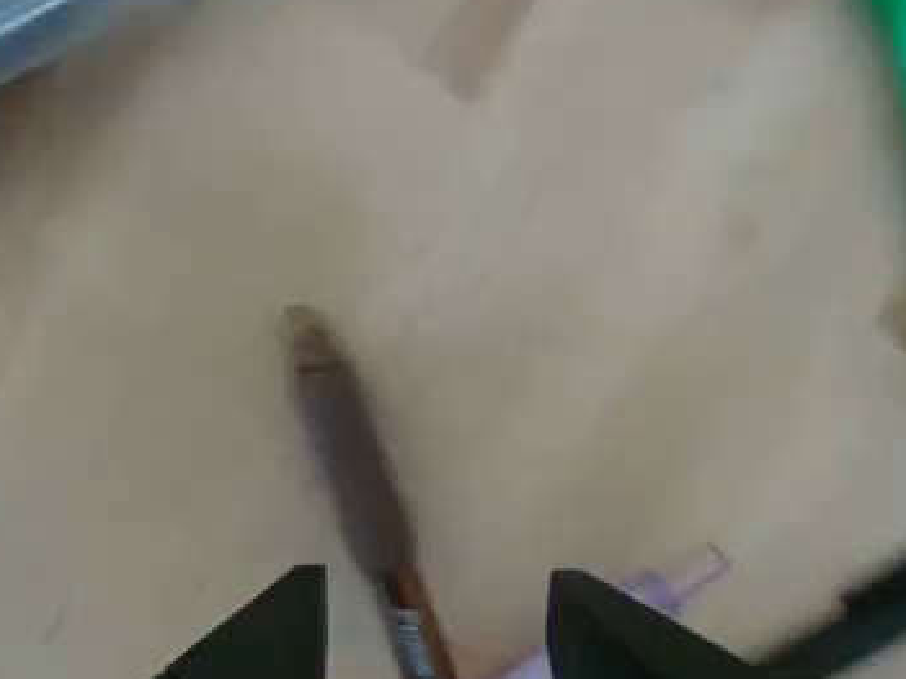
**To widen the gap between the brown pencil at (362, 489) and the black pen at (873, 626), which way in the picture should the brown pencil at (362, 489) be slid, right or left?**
Left

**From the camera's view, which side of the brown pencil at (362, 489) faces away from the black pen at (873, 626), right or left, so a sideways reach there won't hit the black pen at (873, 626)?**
Left

